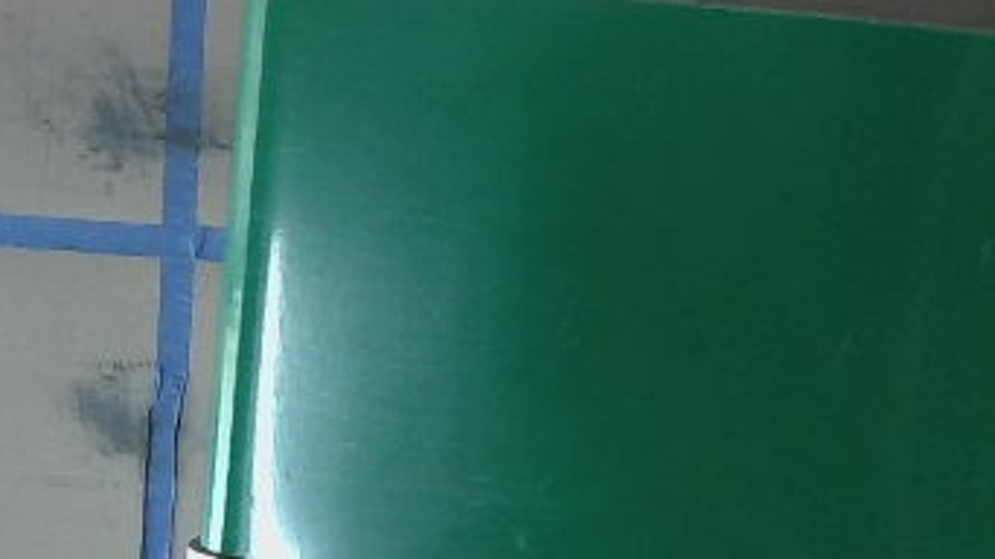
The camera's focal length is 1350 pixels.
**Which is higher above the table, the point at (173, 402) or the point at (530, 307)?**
the point at (530, 307)

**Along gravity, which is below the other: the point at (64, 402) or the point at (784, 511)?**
the point at (64, 402)

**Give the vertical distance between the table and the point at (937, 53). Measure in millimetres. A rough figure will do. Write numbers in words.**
seventy millimetres

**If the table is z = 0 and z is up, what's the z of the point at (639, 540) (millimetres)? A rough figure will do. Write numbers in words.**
seventy-one millimetres

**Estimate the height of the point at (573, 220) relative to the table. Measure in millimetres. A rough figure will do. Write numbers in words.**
sixty-nine millimetres

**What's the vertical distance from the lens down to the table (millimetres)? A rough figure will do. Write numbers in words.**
four hundred millimetres

